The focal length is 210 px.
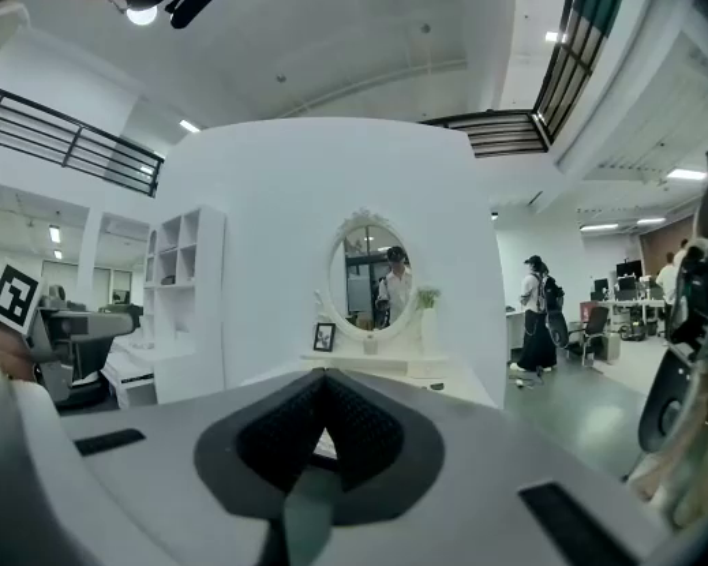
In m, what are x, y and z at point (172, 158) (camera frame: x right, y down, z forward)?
(-2.881, -2.006, 2.231)

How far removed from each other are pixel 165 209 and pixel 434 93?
5960 millimetres

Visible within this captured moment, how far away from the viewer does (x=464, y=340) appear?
952 millimetres

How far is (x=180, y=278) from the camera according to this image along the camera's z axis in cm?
134.6

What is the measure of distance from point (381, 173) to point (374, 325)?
0.886m

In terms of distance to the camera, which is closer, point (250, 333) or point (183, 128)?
point (250, 333)

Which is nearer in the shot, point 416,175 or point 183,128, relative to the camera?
point 416,175

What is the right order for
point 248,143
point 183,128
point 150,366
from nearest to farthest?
point 150,366
point 248,143
point 183,128

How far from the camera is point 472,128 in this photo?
2.544 metres

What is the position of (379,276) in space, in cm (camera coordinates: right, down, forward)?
(14.4, -3.7, 114.4)

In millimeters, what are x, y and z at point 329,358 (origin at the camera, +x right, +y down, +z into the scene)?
(-117, 377, 997)

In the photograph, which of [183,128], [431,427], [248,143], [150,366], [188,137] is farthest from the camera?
[183,128]

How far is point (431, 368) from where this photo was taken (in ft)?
2.829

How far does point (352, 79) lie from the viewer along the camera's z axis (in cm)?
351.4

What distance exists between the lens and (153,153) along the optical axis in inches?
88.93

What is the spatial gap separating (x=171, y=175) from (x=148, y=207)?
2.412ft

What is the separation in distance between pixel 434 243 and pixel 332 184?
73.8cm

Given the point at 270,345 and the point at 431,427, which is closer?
the point at 431,427

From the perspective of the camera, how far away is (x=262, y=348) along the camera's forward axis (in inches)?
52.99

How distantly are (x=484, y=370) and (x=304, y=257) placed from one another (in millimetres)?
1186

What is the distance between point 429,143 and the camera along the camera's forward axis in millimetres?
1082

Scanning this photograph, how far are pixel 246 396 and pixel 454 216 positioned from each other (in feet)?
3.847

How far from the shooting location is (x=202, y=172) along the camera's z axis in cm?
182.6
